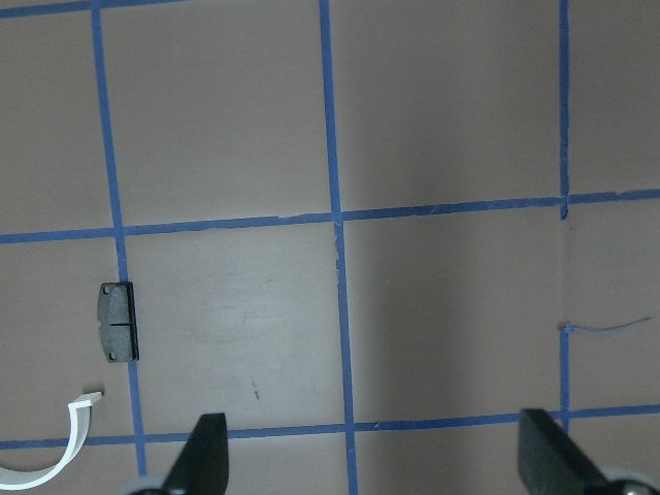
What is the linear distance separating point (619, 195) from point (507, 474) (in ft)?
1.09

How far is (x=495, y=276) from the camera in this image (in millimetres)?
518

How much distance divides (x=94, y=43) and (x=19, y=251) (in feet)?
0.78

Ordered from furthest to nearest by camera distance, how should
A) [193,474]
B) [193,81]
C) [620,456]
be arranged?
1. [620,456]
2. [193,81]
3. [193,474]

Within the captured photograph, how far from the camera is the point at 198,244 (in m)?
0.52

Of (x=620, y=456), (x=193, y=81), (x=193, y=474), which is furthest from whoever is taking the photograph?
(x=620, y=456)

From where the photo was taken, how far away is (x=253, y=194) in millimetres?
511

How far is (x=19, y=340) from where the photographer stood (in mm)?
533

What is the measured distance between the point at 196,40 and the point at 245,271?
0.25 meters

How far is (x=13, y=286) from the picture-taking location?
526mm

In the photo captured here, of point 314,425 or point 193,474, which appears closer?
point 193,474

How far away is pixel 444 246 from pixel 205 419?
410 millimetres

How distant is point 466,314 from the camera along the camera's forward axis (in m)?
0.52

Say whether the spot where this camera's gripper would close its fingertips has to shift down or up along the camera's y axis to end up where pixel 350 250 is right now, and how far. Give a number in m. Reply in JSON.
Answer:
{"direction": "up", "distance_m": 0.057}

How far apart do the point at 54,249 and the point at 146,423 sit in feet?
0.72

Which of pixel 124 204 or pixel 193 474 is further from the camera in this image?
pixel 124 204

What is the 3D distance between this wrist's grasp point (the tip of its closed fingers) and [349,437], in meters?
0.41

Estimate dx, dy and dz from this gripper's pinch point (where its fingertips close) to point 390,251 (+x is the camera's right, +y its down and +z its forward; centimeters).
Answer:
(5.0, -5.6, 35.6)

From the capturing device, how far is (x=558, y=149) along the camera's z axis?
1.645 feet

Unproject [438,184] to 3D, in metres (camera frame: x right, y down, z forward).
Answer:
(0.112, -0.069, 0.507)

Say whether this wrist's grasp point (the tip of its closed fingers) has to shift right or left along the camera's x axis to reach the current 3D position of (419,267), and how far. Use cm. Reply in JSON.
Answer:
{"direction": "right", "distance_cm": 8.1}

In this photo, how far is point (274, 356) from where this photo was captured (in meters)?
0.53

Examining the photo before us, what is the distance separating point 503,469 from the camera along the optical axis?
0.54 metres

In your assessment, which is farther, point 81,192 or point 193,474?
point 81,192

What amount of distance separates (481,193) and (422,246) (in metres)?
0.08

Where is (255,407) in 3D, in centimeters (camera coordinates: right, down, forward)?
(-8.7, 17.8, 53.8)

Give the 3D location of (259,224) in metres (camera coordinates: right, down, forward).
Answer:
(-0.079, -0.027, 0.515)
